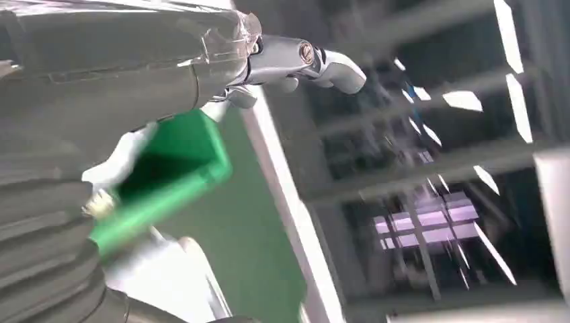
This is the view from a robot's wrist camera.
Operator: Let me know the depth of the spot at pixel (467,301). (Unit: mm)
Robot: Around 2596 millimeters.
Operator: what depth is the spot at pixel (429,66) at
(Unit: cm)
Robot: 235.2 centimeters, roughly.
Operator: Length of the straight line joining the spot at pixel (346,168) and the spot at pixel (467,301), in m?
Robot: Roughly 1.629 meters in a straight line.
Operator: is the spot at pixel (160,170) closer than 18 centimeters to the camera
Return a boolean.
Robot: False
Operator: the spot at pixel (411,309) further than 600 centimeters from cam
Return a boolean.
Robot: False
